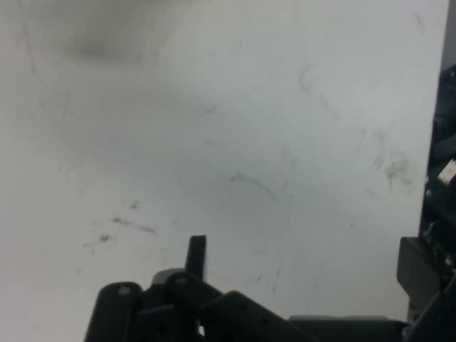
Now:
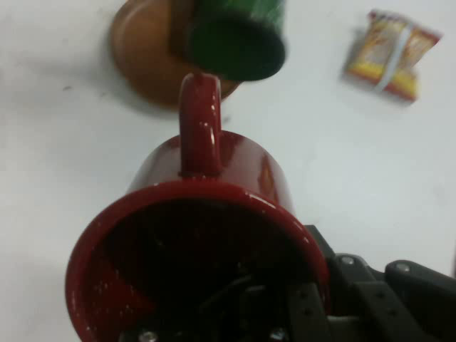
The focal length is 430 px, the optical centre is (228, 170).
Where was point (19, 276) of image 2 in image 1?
[57, 155]
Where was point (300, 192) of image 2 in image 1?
[280, 51]
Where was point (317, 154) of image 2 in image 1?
[291, 16]
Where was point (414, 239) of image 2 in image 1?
[388, 73]
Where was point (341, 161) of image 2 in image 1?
[314, 18]
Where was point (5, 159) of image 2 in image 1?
[25, 65]
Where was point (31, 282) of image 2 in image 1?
[68, 159]
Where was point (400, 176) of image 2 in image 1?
[369, 22]
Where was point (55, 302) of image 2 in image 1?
[91, 171]
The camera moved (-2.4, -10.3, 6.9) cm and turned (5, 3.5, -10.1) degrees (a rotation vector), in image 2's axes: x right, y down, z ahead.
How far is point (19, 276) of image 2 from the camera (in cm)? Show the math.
Same point in image 1: (57, 155)
Lens distortion: small
Corrected for the turn = (57, 155) rotated by (-5, -3.5, 10.1) degrees = (28, 160)
Parallax in y = 160 − 276 = -116 px
Pixels from centre = 160 − 170 = -10 px
Depth = (focal length × move down − pixels from centre × move ahead) ÷ parallax = (430 × (-10.3) − (-10) × 6.9) ÷ (-116) = (-4429 − (-69)) ÷ (-116) = -4360 ÷ (-116) = 37.6 cm
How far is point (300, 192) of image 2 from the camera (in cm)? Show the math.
Same point in image 1: (280, 51)
Lens distortion: small
Corrected for the turn = (280, 51) rotated by (-5, -3.5, 10.1) degrees = (269, 99)
Parallax in y = 99 − 192 = -93 px
Pixels from centre = 99 − 170 = -71 px
Depth = (focal length × move down − pixels from centre × move ahead) ÷ parallax = (430 × (-10.3) − (-71) × 6.9) ÷ (-93) = (-4429 − (-489.9)) ÷ (-93) = -3939.1 ÷ (-93) = 42.4 cm
